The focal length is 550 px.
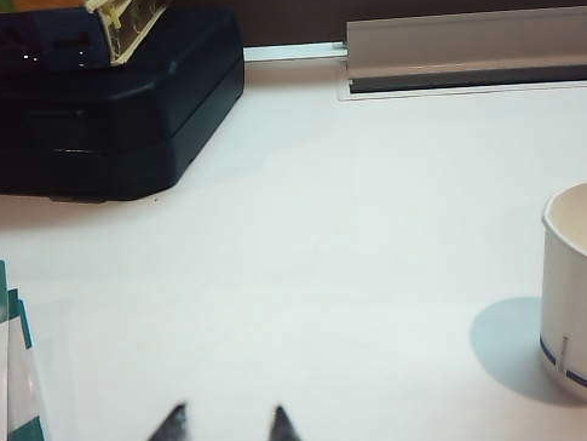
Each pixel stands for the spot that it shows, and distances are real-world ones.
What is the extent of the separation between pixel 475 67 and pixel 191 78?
36.1 cm

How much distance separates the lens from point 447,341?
0.977ft

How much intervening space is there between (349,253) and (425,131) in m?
0.202

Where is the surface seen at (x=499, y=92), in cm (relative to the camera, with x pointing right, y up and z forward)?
(21.6, 13.4, 58.1)

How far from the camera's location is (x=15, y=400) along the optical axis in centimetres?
25.8

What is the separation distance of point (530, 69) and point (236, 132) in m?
0.350

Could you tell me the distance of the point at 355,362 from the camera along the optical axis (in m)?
0.290

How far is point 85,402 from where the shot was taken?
279 mm

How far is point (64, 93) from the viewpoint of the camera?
0.408 m

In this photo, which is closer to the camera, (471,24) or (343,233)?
(343,233)

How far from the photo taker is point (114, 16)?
0.438 metres

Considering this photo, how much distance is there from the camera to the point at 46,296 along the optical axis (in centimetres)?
35.2

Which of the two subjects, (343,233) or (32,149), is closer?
(343,233)

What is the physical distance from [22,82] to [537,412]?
0.417 meters

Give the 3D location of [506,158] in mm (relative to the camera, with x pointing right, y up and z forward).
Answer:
(177, 52, 462)

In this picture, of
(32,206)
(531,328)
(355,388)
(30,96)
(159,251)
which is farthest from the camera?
(32,206)

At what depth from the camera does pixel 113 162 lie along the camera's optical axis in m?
0.424

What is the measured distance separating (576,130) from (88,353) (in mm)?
441

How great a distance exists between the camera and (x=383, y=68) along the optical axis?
67.2 cm

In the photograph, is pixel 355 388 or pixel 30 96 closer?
pixel 355 388

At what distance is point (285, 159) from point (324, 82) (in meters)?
0.193

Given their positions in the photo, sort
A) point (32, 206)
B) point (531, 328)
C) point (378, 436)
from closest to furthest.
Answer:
point (378, 436) → point (531, 328) → point (32, 206)

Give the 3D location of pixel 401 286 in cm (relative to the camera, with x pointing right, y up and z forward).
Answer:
(6.5, -4.0, 33.6)
